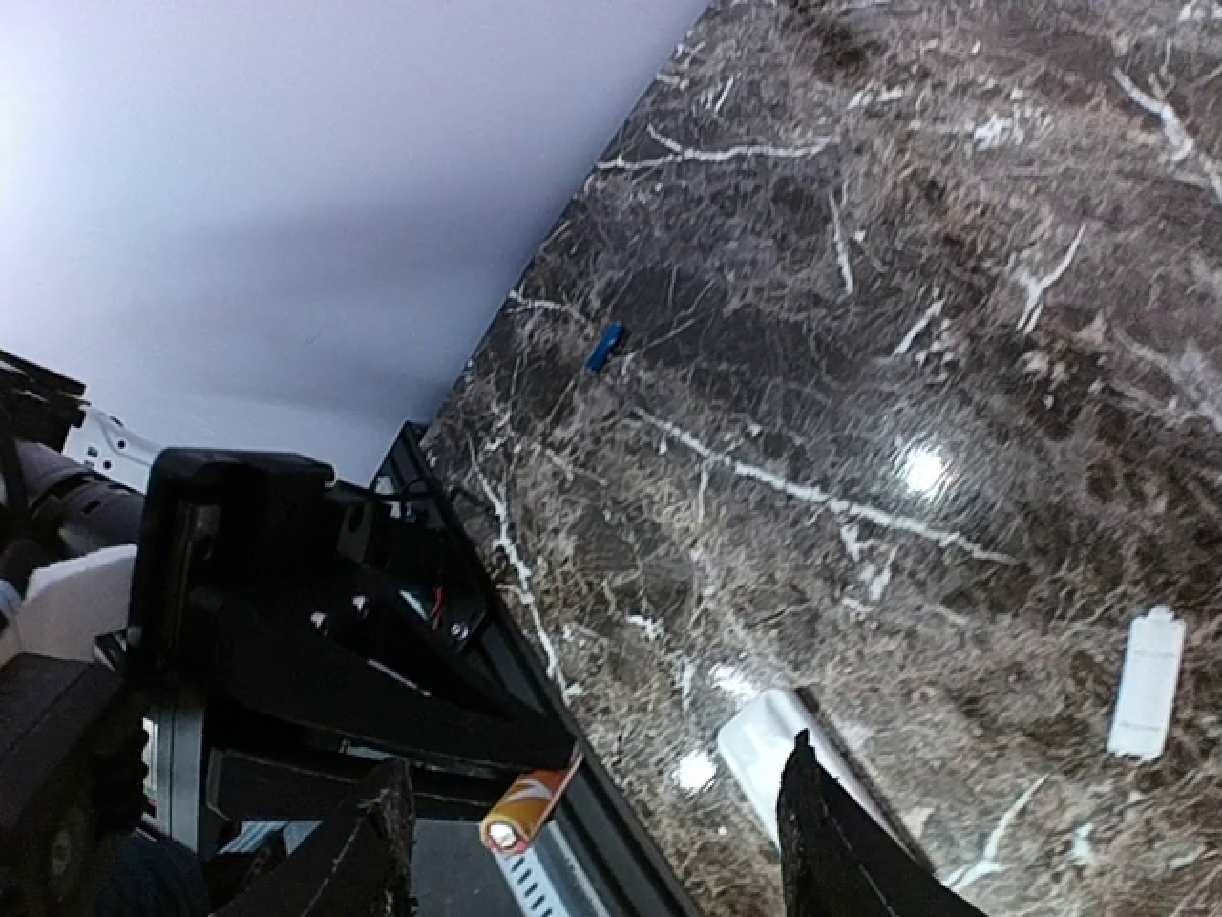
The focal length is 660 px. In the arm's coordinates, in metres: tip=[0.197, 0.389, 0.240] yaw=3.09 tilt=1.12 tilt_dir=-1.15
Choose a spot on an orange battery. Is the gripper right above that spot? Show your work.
Orange battery: at (510, 826)
Where the gripper would land: (950, 751)
Error right in the image ≈ -0.030 m
Error up in the image ≈ -0.009 m
Image right, in the arm's axes = (cos(yaw), sin(yaw)) = (cos(3.09), sin(3.09)) = (-0.999, 0.052)
Image up, in the arm's axes = (-sin(yaw), cos(yaw)) = (-0.052, -0.999)
Move = error right * image right + error up * image up = -0.030 * (-0.999, 0.052) + (-0.009) * (-0.052, -0.999) = (0.030, 0.007) m
Goal = tip + move = (0.197, 0.389) + (0.030, 0.007) = (0.227, 0.396) m
Length of the move = sqrt(0.030^2 + 0.007^2) = 0.031 m
Lined up (within 0.02 m)? 0.031 >= 0.02, so no
